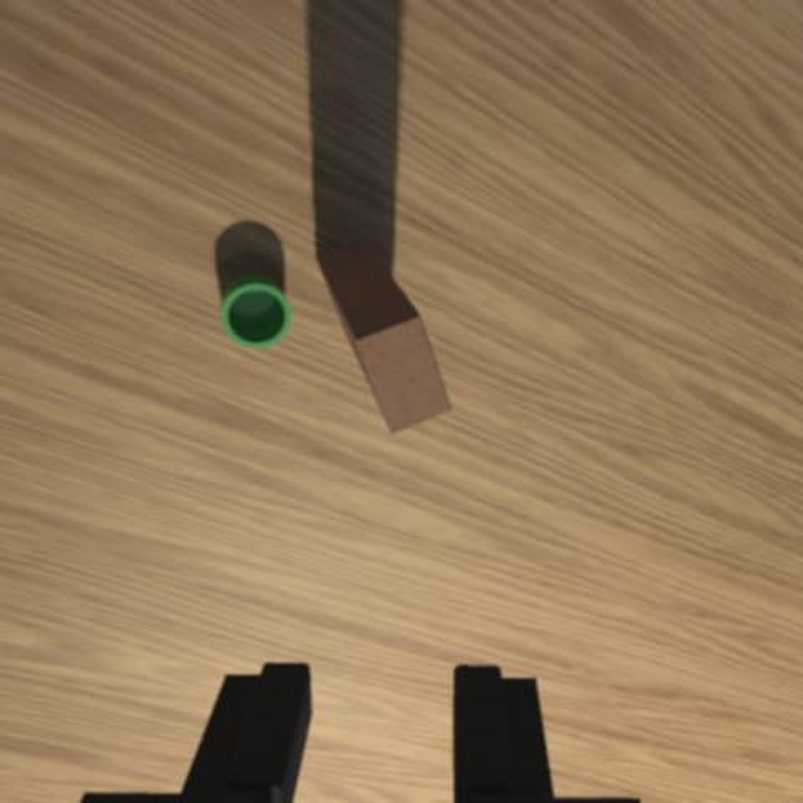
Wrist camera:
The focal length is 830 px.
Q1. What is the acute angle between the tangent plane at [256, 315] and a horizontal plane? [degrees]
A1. 0°.

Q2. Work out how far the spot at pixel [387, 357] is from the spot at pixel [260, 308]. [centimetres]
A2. 14.1 cm.

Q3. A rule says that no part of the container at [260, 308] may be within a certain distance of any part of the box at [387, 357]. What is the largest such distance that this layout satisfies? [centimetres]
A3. 2.3 cm.

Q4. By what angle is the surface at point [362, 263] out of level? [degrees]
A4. 90°.

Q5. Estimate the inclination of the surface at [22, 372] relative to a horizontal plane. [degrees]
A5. 0°.

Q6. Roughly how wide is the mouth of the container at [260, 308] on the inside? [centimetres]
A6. 3.1 cm.

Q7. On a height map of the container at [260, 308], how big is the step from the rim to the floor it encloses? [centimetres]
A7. 1.9 cm.

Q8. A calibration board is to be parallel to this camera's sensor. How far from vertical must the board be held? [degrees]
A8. 62°.

